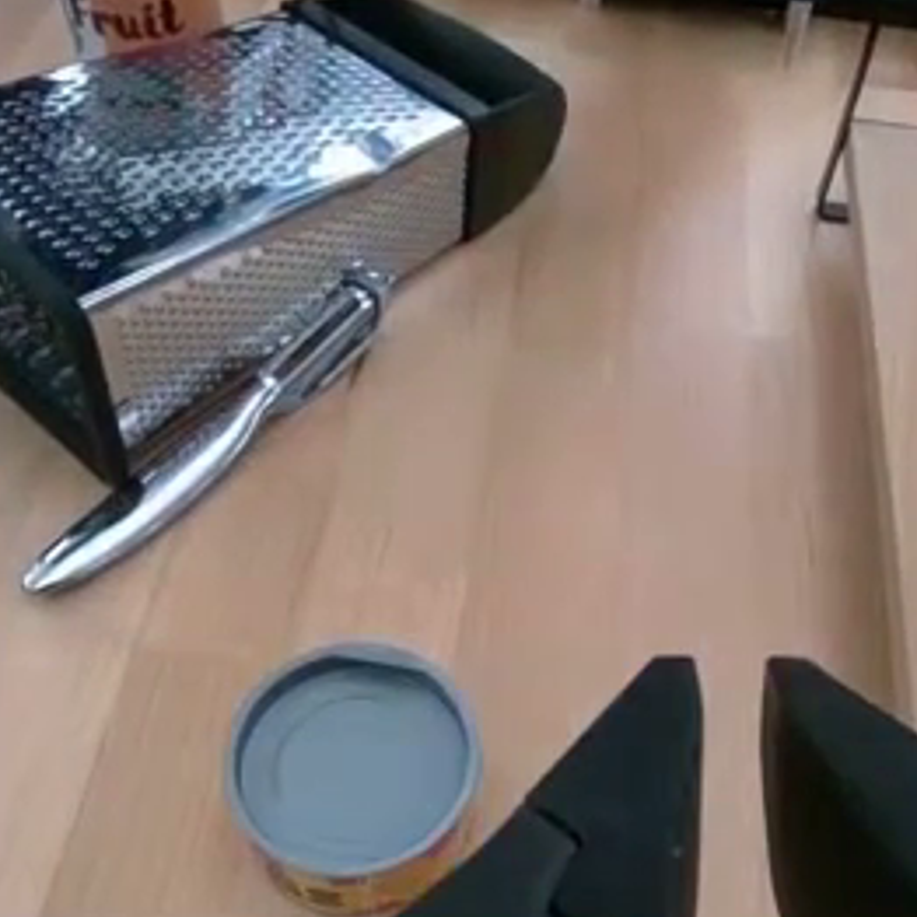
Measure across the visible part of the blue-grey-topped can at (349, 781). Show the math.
True size ≈ 6.2 cm
Edge pixels: (254, 840), (466, 710)
Size in pixels = √((466 - 254)² + (840 - 710)²) = 249 px
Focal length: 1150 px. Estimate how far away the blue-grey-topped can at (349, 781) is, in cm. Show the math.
Depth = focal length × true size / size in pixels = 1150 × 6.2 / 249 = 28.6 cm
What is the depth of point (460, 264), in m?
0.455
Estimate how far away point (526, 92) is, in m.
0.453
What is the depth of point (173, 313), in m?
0.347
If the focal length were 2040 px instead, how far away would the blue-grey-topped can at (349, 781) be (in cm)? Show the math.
Depth = focal length × true size / size in pixels = 2040 × 6.2 / 249 = 50.8 cm
